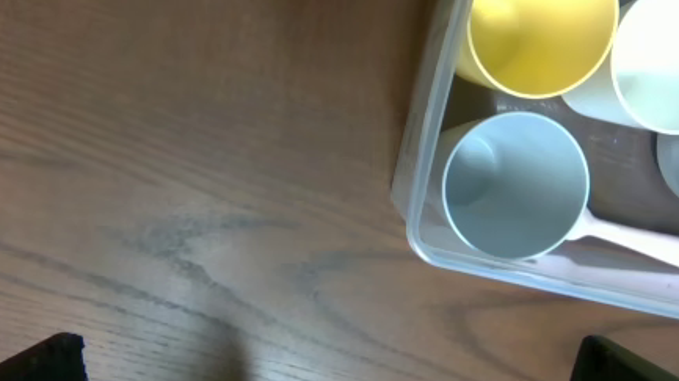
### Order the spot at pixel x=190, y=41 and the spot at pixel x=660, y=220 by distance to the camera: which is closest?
The spot at pixel x=190, y=41 is the nearer one.

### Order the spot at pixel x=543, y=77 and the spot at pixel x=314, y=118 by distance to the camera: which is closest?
The spot at pixel x=543, y=77 is the nearer one.

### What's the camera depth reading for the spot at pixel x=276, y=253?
Roughly 340mm from the viewpoint.

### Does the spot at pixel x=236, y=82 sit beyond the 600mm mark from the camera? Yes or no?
no

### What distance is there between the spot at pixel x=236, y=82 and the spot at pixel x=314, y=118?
Straight line: 55mm.

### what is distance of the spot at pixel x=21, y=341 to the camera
The spot at pixel x=21, y=341 sits about 329mm away.

